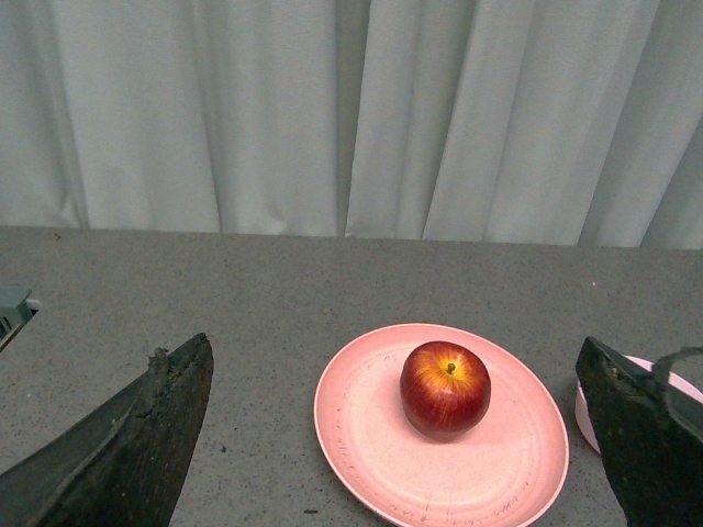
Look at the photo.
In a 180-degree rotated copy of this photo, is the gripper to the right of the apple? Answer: yes
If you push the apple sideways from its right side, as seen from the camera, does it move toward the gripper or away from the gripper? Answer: toward the gripper
